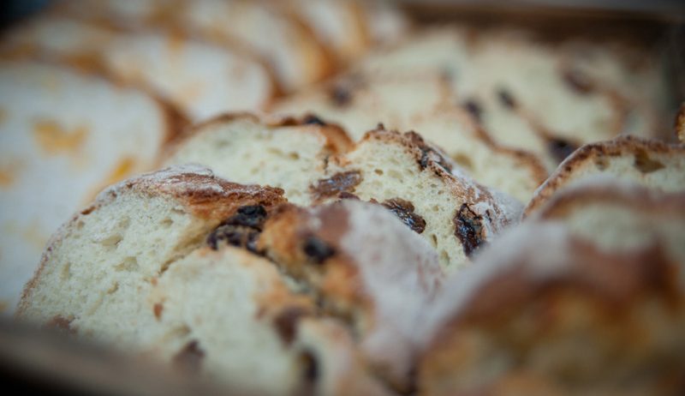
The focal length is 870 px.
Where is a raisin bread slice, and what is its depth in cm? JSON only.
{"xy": [425, 120], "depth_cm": 30.8}
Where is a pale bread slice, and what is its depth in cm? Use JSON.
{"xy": [357, 177], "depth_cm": 24.5}
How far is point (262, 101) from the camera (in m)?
0.354
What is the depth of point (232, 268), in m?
0.206
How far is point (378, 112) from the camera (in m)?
0.332
